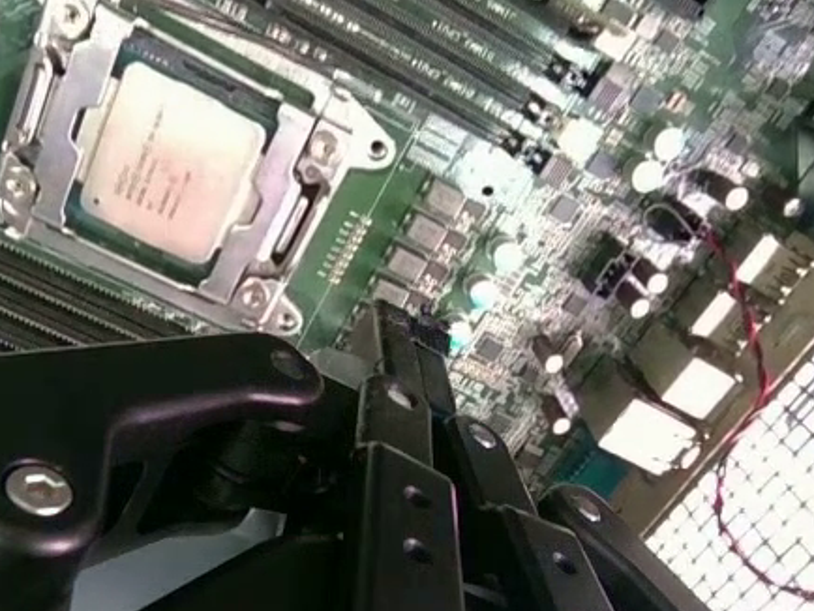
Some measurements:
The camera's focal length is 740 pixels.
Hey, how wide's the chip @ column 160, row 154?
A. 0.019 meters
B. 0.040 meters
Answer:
B
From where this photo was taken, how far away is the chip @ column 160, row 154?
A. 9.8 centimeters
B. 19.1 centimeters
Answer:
B
